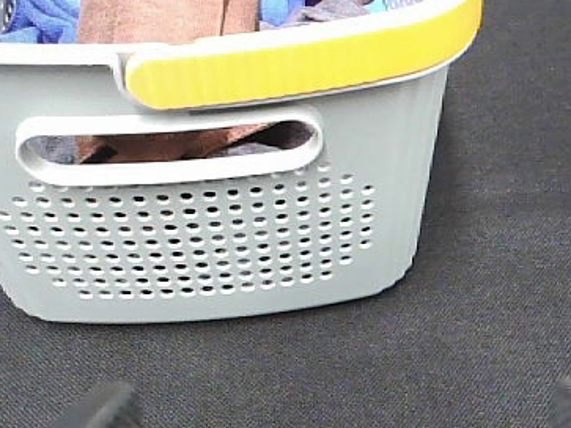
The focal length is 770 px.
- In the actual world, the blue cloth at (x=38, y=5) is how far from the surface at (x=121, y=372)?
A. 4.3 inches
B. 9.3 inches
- B
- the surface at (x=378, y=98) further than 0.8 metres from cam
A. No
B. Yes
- A
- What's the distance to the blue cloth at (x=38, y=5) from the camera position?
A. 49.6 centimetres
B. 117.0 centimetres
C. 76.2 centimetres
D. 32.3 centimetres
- A
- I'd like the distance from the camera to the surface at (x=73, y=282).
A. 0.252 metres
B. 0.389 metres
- B
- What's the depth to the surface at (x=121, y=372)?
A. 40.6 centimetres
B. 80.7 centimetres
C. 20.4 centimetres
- A
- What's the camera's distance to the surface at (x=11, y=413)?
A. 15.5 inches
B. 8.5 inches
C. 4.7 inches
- A
